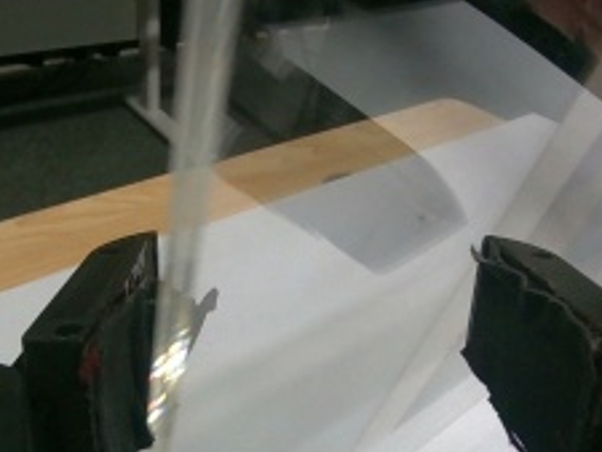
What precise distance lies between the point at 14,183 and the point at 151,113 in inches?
20.13

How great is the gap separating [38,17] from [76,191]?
491 millimetres

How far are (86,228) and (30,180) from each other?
126.6cm

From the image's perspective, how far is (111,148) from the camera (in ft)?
5.511

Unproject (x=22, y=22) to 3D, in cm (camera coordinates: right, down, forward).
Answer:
(-74.0, -54.0, 152.5)

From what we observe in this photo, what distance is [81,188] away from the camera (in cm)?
149.6

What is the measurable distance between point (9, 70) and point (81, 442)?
218.5 cm

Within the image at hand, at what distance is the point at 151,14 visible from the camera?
1715mm

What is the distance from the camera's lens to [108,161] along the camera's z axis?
1.623 meters

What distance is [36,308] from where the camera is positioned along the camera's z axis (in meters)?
0.281

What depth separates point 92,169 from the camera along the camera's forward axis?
1.576 metres

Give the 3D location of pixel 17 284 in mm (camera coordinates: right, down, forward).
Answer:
(-160, 33, 316)

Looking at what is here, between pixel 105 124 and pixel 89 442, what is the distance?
1856 mm

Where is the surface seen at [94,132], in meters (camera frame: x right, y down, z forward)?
(-0.627, -0.284, 1.747)

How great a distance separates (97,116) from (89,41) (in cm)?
24.8

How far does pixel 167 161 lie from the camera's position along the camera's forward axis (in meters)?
1.665

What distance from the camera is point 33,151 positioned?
5.281 ft

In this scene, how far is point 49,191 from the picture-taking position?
146.0 centimetres
